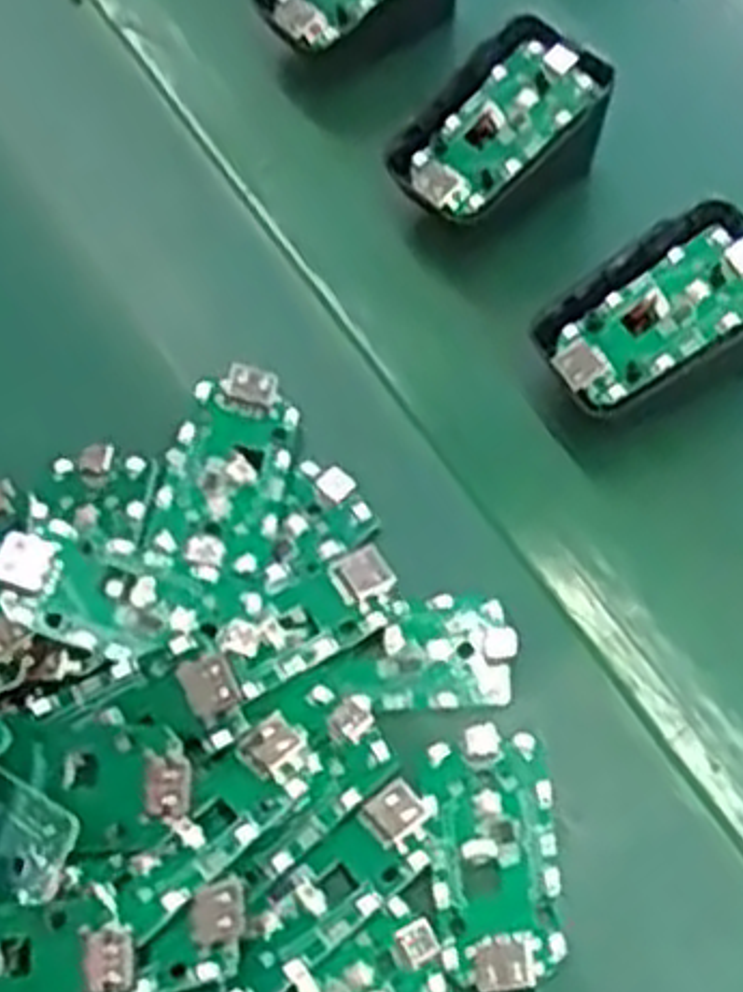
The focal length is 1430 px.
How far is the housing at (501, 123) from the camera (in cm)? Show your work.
Opposite edges: (588, 48), (435, 219)
Real span ≈ 7.2 cm
Apparent span = √((588 − 435)² + (219 − 48)²) = 229 px
Distance from the camera = focal length × real span ÷ apparent span = 1430 × 7.2 ÷ 229 = 45.0 cm
